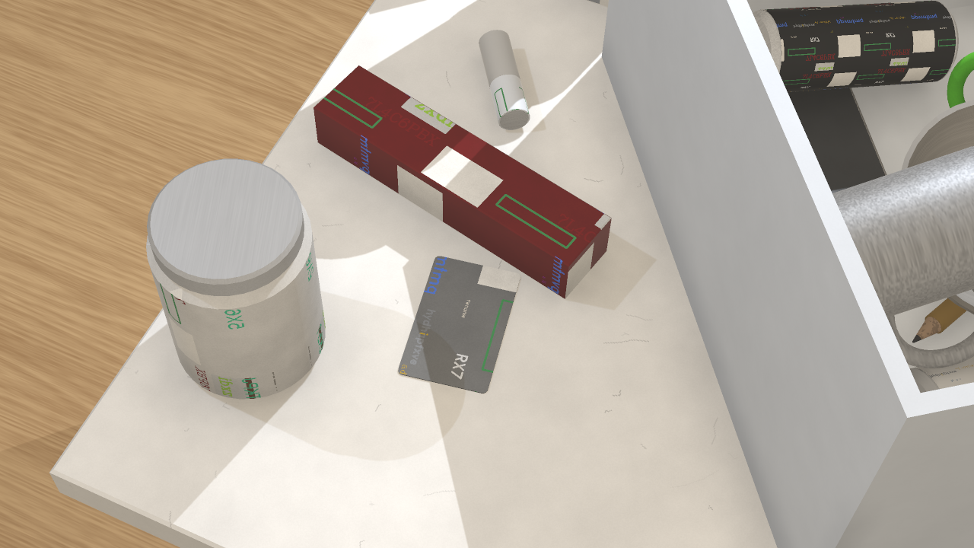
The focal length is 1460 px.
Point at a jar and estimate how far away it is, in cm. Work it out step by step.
Position in the image: (237, 277)
Edges: (161, 302), (314, 254)
Span in pixels = √((314 − 161)² + (302 − 254)²) = 160 px
Real span ≈ 8.4 cm
Depth = focal length × real span ÷ span in pixels = 1460 × 8.4 ÷ 160 = 76.7 cm
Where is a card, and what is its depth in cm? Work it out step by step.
Position in the image: (459, 324)
Edges: (417, 311), (503, 336)
Span in pixels = √((503 − 417)² + (336 − 311)²) = 90 px
Real span ≈ 5.4 cm
Depth = focal length × real span ÷ span in pixels = 1460 × 5.4 ÷ 90 = 87.6 cm
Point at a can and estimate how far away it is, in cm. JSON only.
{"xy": [860, 44], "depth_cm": 91.9}
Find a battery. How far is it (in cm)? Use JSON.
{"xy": [504, 80], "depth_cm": 94.9}
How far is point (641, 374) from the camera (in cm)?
85.4
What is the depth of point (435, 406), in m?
0.840
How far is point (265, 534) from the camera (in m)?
0.794
